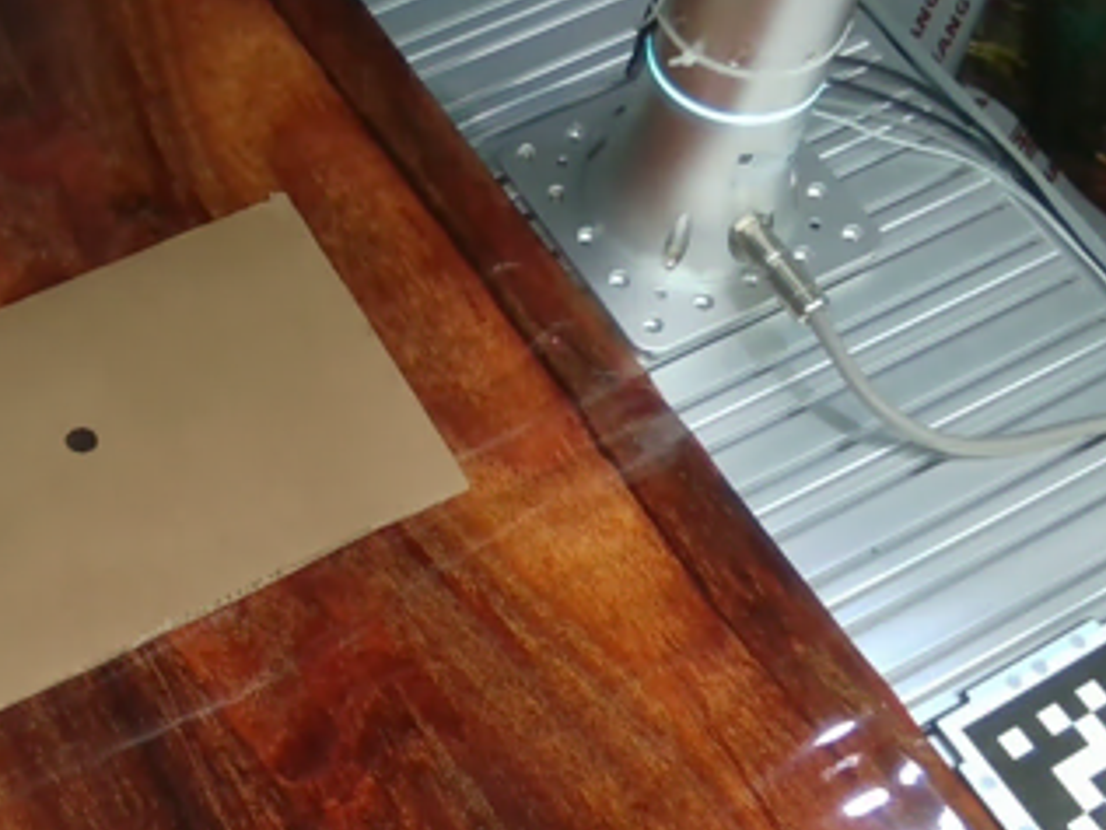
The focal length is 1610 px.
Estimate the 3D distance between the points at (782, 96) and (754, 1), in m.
0.092
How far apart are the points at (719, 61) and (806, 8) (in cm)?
6.6
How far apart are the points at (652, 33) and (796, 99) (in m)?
0.105
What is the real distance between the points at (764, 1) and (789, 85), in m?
0.084
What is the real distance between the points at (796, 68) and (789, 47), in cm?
2.5
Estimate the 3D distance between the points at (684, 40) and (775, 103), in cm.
7.7
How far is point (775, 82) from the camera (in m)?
1.049
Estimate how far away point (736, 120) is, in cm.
108.1
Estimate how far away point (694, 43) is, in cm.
104.3
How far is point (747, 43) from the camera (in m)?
1.020
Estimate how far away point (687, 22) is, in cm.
103.6
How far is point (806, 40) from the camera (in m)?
1.021
